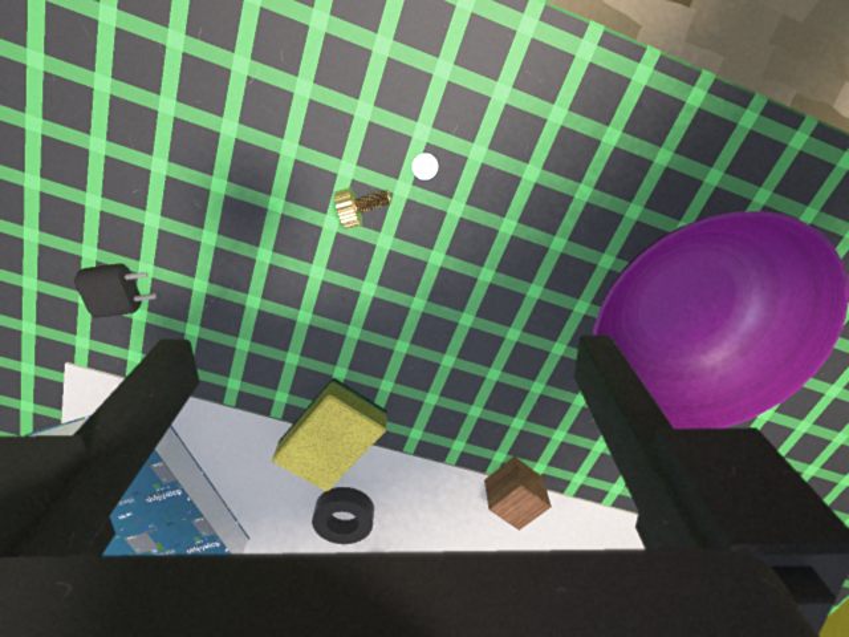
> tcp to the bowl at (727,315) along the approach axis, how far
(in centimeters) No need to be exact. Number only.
28
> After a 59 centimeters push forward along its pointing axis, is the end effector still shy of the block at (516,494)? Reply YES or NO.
NO.
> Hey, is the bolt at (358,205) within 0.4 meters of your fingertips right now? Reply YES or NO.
YES.
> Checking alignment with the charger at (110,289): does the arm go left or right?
left
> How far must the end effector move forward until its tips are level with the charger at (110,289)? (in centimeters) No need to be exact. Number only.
25
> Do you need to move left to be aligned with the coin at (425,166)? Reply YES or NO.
NO.
